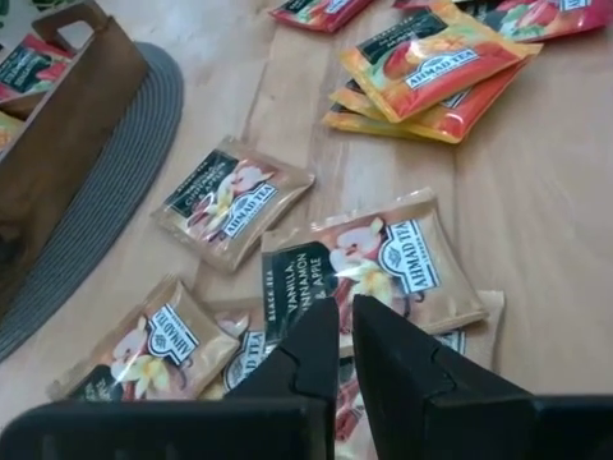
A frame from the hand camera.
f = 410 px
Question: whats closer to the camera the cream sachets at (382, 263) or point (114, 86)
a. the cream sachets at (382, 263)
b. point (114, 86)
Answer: a.

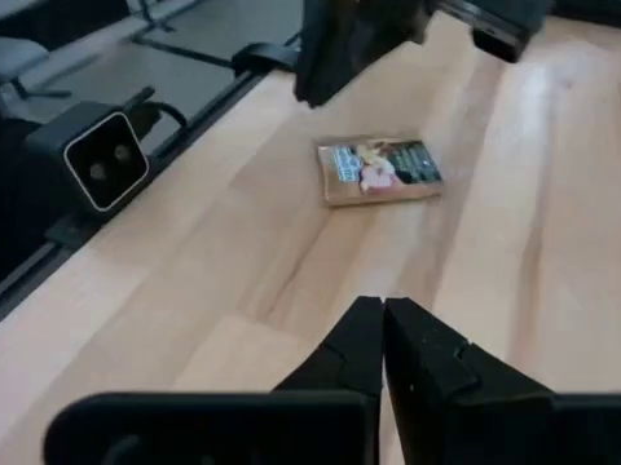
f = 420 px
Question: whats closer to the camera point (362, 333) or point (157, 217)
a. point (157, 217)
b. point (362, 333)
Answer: b.

